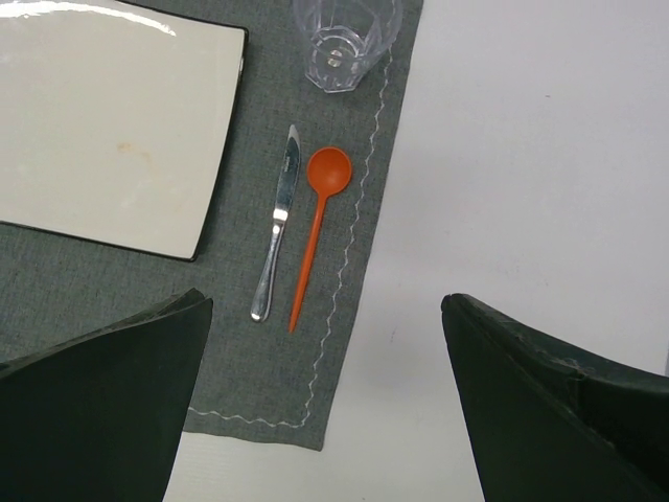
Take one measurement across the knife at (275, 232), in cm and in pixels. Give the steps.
True span ≈ 18.2 cm
Edge pixels: (257, 321), (297, 133)
Span in pixels = sqrt((297 - 257)^2 + (321 - 133)^2) = 192 px
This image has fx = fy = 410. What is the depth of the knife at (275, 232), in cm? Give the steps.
Depth = focal length * true span / span in pixels = 410 * 18.2 / 192 = 38.9 cm
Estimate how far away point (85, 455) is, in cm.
7.5
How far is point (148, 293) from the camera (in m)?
0.38
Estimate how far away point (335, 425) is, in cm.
39.3
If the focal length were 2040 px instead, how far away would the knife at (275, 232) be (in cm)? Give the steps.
Depth = focal length * true span / span in pixels = 2040 * 18.2 / 192 = 193.4 cm
